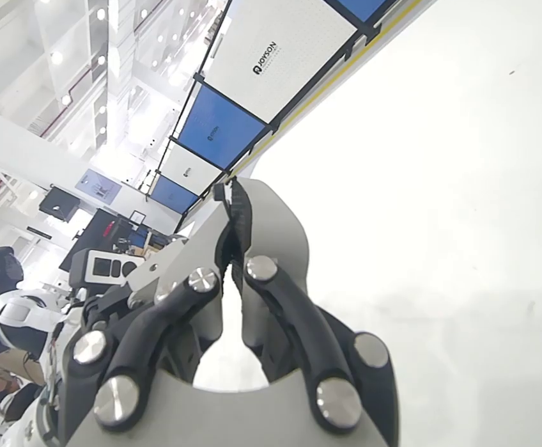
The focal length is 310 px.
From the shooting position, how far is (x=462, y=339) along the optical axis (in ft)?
0.571

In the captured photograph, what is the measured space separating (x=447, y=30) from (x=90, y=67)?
7688mm

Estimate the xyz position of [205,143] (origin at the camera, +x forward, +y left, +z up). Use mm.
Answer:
(3824, 891, 1114)

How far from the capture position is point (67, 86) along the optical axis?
556.3 cm

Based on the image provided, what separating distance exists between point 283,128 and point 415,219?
2.947 meters

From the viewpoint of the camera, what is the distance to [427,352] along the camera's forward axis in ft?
0.607

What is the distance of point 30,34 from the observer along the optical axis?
467.5 centimetres

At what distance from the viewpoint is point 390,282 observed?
231mm

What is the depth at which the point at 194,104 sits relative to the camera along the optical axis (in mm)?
3245

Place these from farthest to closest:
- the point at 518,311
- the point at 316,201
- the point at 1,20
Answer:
the point at 1,20, the point at 316,201, the point at 518,311

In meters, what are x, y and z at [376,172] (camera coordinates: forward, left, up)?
(0.308, -0.107, 0.054)

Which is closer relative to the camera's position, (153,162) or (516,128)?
(516,128)

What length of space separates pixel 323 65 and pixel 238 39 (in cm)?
78.8

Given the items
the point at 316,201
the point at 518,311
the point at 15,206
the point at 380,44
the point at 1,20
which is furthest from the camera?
the point at 15,206

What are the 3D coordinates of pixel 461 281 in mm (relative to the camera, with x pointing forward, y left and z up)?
(189, -113, -33)

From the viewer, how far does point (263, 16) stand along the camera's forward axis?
7.347ft

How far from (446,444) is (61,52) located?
7689mm

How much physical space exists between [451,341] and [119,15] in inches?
299.13

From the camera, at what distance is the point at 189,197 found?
16.904ft

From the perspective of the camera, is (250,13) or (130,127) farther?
(130,127)

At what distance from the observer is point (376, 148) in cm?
32.8

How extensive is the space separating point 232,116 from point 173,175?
192.8cm

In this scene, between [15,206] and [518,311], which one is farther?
[15,206]
